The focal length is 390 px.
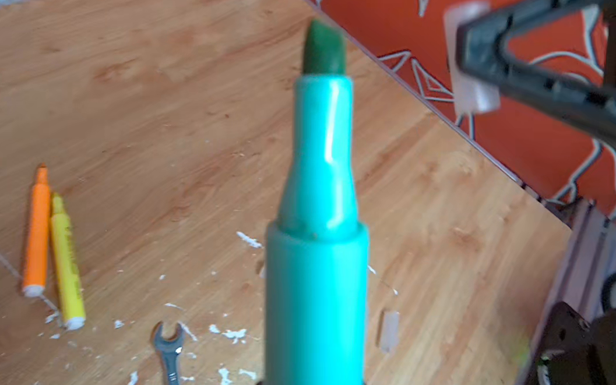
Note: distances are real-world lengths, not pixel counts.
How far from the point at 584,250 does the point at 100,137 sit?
2.121 feet

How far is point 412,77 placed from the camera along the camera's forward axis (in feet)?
2.34

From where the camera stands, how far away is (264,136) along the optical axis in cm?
49.2

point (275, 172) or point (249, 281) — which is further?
point (275, 172)

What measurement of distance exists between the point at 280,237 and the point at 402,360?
39.0cm

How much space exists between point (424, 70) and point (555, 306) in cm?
40.1

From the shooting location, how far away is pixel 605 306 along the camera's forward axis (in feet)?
1.71

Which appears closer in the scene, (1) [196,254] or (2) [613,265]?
(1) [196,254]

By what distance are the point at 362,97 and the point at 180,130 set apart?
0.904 ft

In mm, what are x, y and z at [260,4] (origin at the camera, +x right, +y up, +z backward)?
(-77, 289, -631)

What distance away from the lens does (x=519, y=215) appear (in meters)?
0.56

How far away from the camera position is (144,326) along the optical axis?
341 millimetres

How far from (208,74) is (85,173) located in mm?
201

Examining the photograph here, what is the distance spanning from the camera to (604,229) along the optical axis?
60.8 cm

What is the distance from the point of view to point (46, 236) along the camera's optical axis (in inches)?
13.53

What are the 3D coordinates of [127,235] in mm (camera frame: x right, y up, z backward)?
(-173, -37, -375)

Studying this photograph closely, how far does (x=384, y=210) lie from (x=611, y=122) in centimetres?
37.0

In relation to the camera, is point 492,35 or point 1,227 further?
point 1,227

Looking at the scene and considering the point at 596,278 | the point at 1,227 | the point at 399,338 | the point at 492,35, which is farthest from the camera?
the point at 596,278

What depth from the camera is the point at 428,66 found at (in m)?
0.68

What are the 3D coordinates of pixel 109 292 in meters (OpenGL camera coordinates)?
(-0.175, -0.081, -0.345)

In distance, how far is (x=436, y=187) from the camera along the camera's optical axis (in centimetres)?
53.8

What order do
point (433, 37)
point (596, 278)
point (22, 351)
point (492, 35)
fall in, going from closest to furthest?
point (492, 35) → point (22, 351) → point (596, 278) → point (433, 37)
